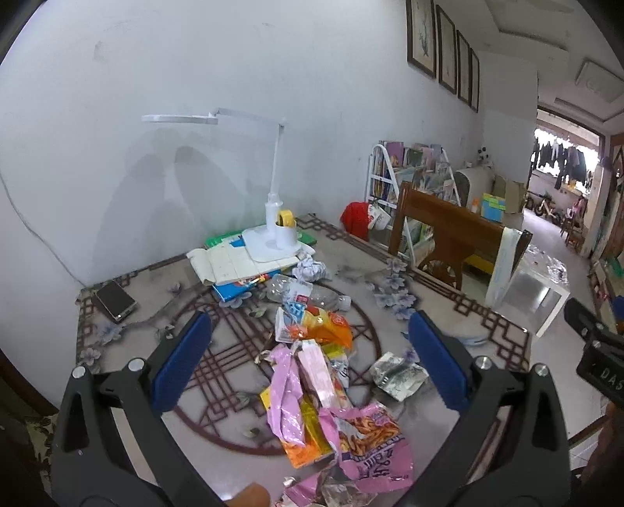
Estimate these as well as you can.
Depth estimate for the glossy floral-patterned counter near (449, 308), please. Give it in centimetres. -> 49.0cm
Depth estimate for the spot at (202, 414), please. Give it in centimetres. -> 27.8cm
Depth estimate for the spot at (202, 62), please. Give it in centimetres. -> 48.1cm
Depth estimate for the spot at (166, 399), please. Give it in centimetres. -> 6.1cm
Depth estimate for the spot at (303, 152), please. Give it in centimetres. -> 84.8cm
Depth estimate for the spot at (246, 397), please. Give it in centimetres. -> 31.7cm
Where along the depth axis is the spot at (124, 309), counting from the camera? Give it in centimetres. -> 42.4cm
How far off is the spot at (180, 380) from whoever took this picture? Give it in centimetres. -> 7.4cm
